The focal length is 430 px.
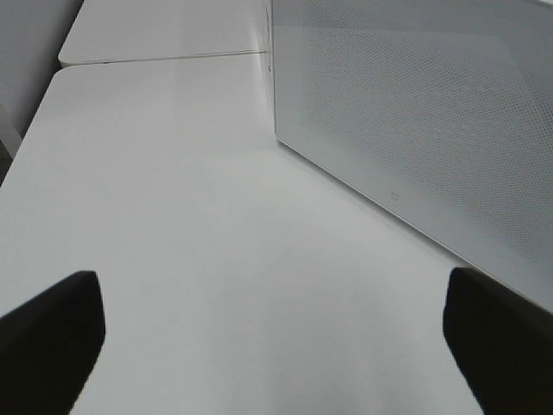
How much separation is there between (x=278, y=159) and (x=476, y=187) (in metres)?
0.240

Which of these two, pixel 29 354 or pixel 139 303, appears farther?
pixel 139 303

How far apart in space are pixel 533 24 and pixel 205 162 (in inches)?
14.54

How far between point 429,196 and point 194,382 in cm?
26.4

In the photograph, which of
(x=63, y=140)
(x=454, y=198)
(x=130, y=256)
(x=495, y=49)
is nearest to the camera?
(x=495, y=49)

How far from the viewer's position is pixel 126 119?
1.959 ft

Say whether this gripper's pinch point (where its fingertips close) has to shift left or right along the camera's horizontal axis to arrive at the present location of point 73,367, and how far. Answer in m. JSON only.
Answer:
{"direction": "left", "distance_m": 0.049}

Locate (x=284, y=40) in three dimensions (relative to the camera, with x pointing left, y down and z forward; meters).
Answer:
(-0.010, -0.151, 0.434)

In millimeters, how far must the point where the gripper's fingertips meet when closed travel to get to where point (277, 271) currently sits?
304

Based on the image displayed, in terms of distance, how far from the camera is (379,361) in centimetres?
35.7

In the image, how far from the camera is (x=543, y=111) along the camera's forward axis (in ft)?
0.930

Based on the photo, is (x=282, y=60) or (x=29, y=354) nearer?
(x=29, y=354)

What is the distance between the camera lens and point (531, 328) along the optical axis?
86 mm

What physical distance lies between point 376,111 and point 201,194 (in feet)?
0.720

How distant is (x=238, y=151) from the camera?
0.541 meters

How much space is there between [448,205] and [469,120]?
0.302ft

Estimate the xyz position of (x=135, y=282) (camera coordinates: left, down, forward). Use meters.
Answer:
(0.136, 0.091, 0.419)

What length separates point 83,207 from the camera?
19.24 inches

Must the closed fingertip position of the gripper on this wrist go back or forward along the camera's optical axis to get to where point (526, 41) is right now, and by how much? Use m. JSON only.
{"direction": "forward", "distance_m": 0.148}

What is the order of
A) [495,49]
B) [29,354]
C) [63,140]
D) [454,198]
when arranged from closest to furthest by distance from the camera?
[29,354] → [495,49] → [454,198] → [63,140]

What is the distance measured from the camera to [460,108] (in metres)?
0.328

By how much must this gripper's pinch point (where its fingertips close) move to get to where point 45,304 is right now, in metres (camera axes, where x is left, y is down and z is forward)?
(0.051, -0.006, -0.025)

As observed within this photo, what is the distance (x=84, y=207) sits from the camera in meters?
0.488

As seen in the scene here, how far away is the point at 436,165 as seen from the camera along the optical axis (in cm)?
37.4

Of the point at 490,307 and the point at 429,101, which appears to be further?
the point at 429,101

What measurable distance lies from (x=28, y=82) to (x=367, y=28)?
535 millimetres

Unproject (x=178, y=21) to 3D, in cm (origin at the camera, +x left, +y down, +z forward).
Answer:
(17.8, -31.0, 79.2)
